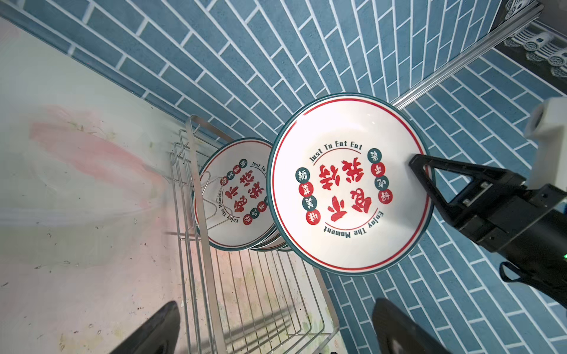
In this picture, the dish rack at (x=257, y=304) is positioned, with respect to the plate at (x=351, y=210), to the left.
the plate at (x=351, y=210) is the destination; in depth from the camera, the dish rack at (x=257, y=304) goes closer
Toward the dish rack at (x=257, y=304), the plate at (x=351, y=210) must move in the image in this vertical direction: down.
